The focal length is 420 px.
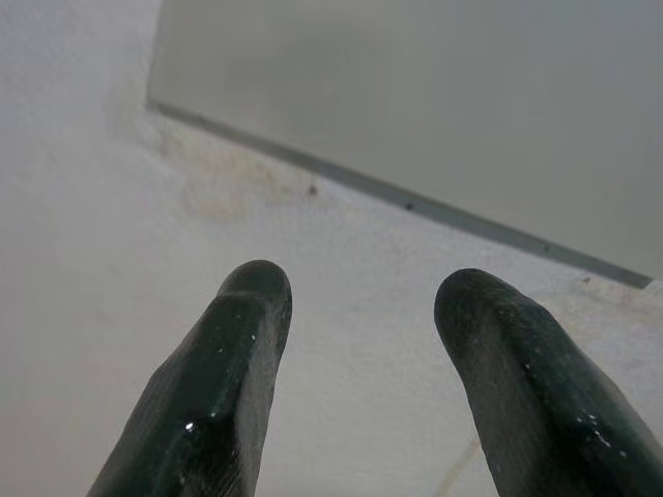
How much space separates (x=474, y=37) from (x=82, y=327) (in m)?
0.289

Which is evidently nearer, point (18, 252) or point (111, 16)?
point (111, 16)

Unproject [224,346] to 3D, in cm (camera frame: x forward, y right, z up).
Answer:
(6.4, -1.7, -1.5)

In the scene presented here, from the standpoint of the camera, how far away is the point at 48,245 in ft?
0.824

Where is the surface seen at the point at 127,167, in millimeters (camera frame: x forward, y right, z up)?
(223, -111, 44)

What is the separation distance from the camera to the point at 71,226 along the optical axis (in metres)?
0.243

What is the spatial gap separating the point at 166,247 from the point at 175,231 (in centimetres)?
1.3

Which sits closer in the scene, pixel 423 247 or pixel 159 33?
pixel 159 33

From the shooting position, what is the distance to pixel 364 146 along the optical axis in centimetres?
20.8

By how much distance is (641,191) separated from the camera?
0.212m

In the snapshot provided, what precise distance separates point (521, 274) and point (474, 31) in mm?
132

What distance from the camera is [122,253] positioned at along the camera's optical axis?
25.0 centimetres

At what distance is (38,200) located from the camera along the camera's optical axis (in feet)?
0.775

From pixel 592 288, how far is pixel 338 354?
157 millimetres

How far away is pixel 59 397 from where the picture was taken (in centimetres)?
31.7

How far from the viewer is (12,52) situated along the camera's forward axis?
198 mm

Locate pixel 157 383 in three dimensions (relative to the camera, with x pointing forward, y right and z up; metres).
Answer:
(0.062, -0.026, -0.020)

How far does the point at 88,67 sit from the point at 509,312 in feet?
0.713

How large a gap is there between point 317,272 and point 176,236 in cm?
8.4

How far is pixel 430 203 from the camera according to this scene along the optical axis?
221 millimetres
